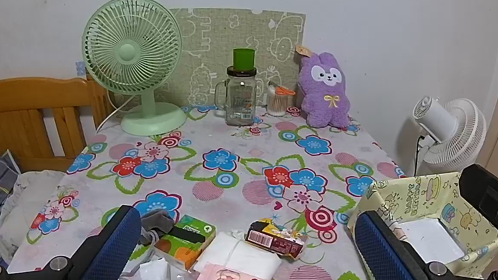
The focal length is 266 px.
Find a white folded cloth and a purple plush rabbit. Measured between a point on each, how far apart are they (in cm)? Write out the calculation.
White folded cloth: pixel (240, 257), depth ≈ 29.5 cm
Purple plush rabbit: pixel (324, 91), depth ≈ 66.5 cm
Gap in the image plane ≈ 33.2 cm
Depth gap = 66.5 - 29.5 = 37.0 cm
Distance = √(gap in the image plane² + depth gap²) = √(33.2² + 37.0²) = 49.7 cm
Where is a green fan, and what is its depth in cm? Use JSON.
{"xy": [134, 65], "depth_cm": 48.5}
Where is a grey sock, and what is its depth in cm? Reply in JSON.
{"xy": [158, 222], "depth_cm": 31.8}
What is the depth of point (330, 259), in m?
0.320
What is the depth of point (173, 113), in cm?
66.8
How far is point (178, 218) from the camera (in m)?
0.376
